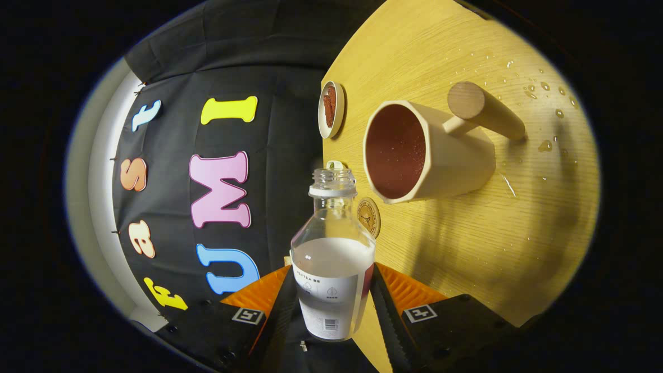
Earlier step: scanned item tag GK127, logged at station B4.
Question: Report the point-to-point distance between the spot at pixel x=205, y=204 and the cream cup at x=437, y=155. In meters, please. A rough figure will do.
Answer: ~0.84m.

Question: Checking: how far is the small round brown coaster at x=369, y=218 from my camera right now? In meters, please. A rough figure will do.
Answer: ~0.34m.

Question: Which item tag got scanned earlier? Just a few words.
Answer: Tag GK127

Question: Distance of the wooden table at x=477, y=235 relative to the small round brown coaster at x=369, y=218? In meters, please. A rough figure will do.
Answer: ~0.21m.

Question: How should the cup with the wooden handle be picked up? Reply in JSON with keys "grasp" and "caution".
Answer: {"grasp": "grip the wooden handle firmly", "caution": "keep it upright in case there is liquid inside"}

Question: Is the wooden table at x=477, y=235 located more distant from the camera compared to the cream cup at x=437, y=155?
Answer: Yes.

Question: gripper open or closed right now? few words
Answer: Closed around a bottle

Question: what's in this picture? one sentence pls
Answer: A wrist-view fisheye shot of a light wooden table with a cream cup, a small dish and a round brown disc, a bottle at the gripper, and colorful letters on a black cloth.

